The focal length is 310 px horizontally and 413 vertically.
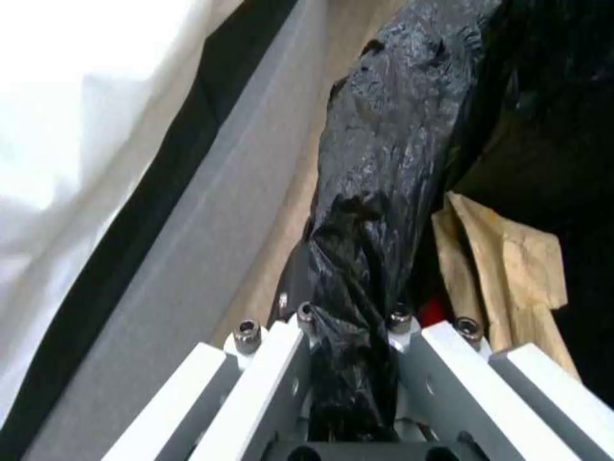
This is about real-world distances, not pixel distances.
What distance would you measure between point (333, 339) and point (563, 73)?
148mm

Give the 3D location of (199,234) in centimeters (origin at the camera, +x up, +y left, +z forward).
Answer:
(-0.1, 15.0, 43.1)

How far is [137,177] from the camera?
288mm

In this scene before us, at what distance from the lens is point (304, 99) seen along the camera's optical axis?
2.079ft

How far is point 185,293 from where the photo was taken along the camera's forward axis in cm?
43.5

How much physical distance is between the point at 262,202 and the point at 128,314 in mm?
253

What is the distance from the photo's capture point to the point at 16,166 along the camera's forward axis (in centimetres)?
18.9

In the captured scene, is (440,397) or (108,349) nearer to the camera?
(440,397)

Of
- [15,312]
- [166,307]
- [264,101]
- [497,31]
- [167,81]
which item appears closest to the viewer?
[497,31]

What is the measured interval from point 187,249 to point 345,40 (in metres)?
0.64

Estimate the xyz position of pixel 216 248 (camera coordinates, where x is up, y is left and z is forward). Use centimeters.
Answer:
(-1.6, 13.8, 46.8)

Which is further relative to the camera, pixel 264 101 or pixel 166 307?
pixel 264 101

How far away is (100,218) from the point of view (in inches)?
10.11

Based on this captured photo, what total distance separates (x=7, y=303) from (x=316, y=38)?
2.044ft

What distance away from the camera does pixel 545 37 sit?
0.465ft

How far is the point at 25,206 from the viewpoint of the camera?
0.20 metres

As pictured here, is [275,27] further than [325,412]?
Yes

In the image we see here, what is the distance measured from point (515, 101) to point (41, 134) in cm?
27.5

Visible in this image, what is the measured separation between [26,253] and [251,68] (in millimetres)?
362

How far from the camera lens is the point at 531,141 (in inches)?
6.52

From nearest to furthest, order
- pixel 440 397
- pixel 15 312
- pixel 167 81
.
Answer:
1. pixel 440 397
2. pixel 15 312
3. pixel 167 81

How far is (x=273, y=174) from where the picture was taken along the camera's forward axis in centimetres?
56.0

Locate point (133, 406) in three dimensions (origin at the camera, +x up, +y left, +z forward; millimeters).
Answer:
(-172, 233, 412)
